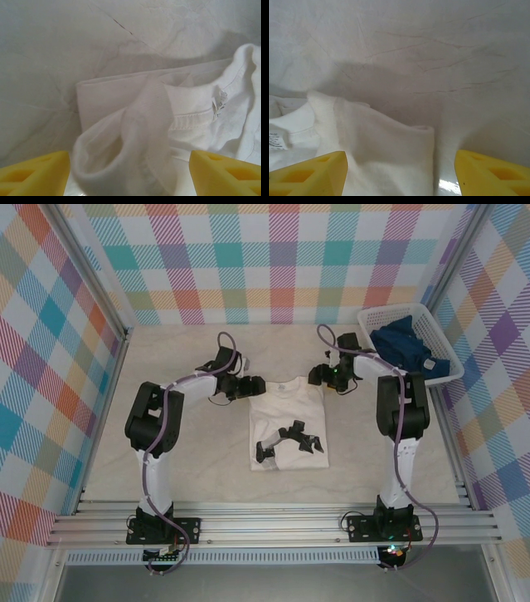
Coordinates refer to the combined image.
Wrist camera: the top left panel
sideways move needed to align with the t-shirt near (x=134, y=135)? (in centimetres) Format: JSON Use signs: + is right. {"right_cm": 0.3}
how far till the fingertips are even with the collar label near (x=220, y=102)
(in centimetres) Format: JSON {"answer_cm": 5.3}
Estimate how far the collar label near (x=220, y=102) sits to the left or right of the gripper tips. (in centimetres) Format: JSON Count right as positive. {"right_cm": 7.8}
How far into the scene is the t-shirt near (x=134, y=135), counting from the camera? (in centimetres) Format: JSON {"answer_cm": 8.6}
